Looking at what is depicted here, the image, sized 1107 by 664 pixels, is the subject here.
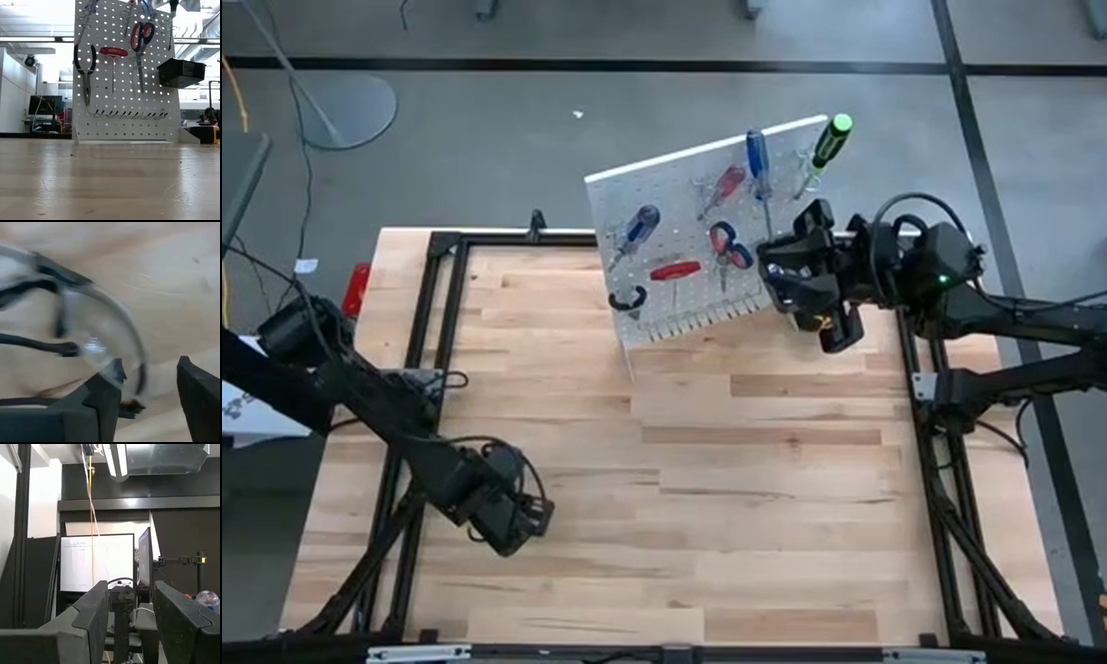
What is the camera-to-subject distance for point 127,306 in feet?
0.38

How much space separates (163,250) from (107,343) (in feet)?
0.20

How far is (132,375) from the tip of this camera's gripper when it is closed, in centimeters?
2.3

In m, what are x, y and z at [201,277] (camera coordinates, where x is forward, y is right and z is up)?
(0.107, 0.052, 0.031)

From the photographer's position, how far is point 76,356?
0.13 m

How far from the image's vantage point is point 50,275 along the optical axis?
0.354ft

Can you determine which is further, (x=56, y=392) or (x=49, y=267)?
(x=56, y=392)

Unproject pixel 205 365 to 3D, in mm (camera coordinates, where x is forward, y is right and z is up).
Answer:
(128, 65, -23)

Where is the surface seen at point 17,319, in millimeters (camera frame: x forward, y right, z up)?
(119, -52, 7)

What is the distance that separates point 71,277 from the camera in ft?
0.35

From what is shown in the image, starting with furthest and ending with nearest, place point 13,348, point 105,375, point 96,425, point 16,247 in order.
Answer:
point 13,348, point 16,247, point 105,375, point 96,425

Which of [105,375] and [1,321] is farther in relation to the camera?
[1,321]

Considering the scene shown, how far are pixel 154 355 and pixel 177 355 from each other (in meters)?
0.01

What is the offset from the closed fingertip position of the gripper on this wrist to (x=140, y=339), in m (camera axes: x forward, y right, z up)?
(0.014, -0.004, 0.016)

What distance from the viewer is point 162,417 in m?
0.14

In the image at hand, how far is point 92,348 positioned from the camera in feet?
0.40

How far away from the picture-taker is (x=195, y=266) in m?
0.10

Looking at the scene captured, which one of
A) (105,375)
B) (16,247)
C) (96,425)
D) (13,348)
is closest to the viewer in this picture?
(96,425)

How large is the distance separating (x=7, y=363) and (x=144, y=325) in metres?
0.09

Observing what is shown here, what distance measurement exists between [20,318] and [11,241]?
0.130 feet

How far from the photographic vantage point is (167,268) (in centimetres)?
10.6

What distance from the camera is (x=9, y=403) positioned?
0.13 meters

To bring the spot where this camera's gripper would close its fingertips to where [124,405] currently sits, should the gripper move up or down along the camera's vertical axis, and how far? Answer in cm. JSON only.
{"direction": "down", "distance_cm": 3.1}

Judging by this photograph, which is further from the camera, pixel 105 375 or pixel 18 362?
pixel 18 362

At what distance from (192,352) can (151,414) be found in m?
0.06

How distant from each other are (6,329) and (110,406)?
0.08 metres

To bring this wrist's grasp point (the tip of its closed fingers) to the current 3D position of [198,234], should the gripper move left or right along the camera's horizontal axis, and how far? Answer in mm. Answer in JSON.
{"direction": "right", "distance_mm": 24}
